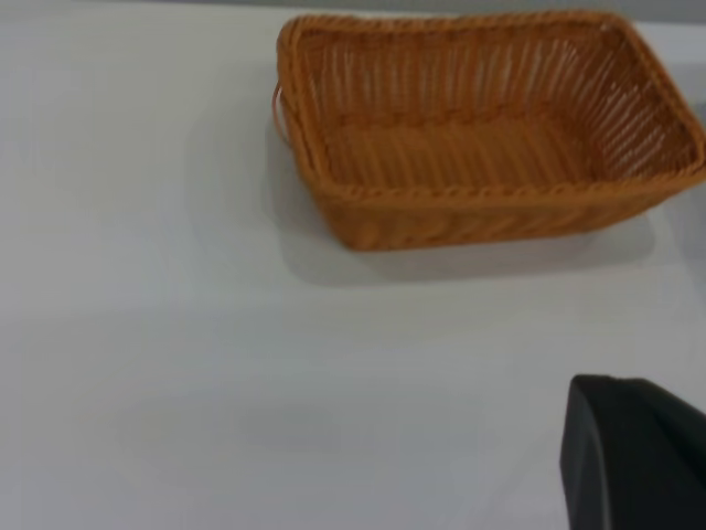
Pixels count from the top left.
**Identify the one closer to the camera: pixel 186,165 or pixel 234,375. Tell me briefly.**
It's pixel 234,375.

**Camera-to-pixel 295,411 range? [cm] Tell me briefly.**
The camera is 42.8 centimetres from pixel 295,411.

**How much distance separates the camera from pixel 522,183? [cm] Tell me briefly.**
Around 55.4 centimetres.

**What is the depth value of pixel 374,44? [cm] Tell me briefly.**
About 54.9 centimetres from the camera.

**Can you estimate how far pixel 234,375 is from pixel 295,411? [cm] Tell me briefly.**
~4.7 centimetres

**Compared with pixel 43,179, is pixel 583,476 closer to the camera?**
yes

